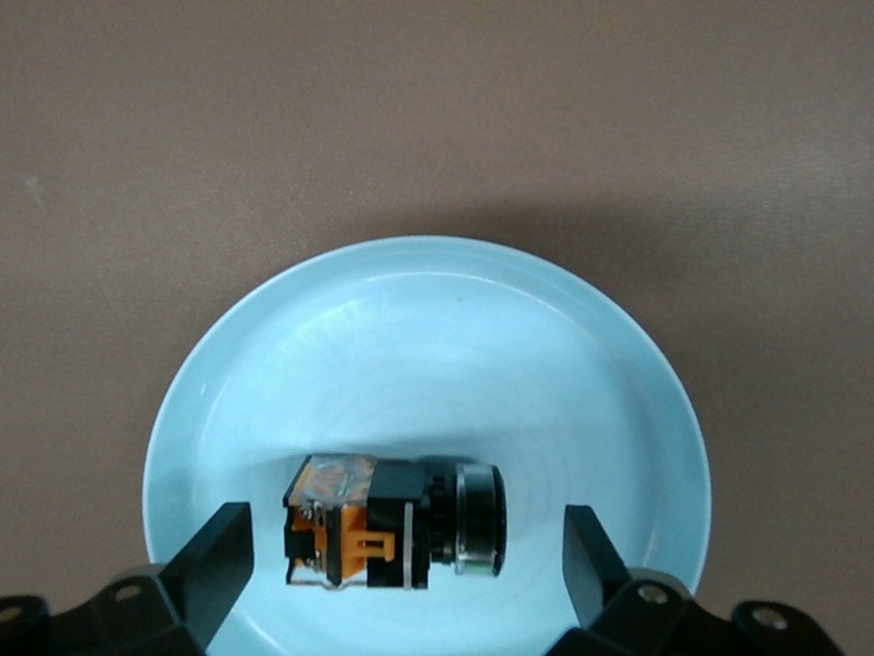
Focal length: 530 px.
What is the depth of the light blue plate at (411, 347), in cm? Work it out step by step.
Real size ≈ 17.7 cm
Opposite edges: (150, 446), (702, 446)
Size in pixels = 702 - 150 = 552 px
Depth = focal length · real size / size in pixels = 530 · 17.7 / 552 = 17.0 cm
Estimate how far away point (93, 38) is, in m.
0.167
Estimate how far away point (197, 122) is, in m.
0.171
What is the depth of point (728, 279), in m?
0.179
